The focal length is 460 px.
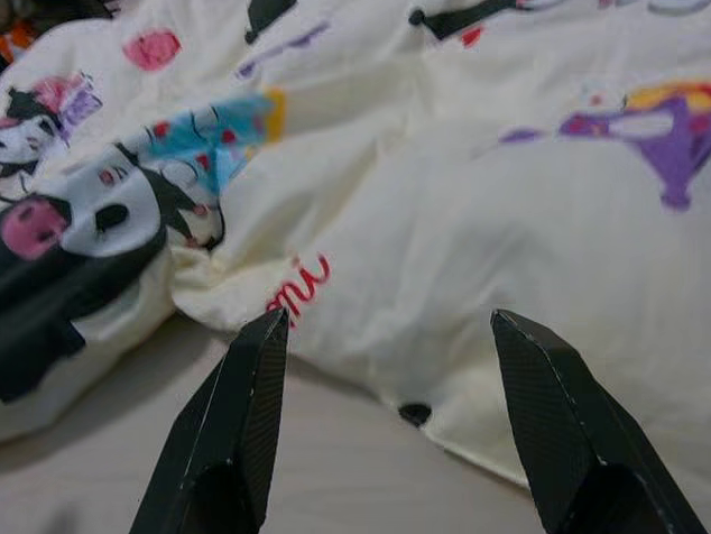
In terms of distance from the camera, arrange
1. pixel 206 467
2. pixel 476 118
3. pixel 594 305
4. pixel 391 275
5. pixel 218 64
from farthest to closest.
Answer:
pixel 218 64
pixel 476 118
pixel 391 275
pixel 594 305
pixel 206 467

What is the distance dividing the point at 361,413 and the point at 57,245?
8.76 inches

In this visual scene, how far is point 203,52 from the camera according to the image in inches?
21.96

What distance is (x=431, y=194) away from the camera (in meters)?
0.255

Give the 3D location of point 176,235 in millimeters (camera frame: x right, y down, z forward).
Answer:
(-126, -22, 324)

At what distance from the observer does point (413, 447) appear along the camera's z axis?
0.838 feet

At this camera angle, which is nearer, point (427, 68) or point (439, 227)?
point (439, 227)

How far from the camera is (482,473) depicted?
0.239 meters

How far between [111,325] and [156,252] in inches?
2.19

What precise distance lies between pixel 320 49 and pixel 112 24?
47.1cm

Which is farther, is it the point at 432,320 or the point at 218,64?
the point at 218,64

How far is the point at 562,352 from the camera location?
0.087 meters

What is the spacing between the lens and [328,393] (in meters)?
0.287

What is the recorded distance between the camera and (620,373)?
0.589 ft

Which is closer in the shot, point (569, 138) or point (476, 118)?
point (569, 138)

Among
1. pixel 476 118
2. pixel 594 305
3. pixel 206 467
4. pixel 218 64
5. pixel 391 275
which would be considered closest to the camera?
pixel 206 467

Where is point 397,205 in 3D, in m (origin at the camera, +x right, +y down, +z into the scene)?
(0.024, -0.034, 0.260)

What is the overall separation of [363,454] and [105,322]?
18.6 centimetres

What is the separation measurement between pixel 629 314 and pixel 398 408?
12.7cm

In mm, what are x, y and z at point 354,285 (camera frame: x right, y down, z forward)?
(0, 10, 249)

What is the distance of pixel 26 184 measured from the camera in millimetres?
499

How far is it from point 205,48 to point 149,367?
40.9 centimetres

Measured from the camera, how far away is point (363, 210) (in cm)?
27.1
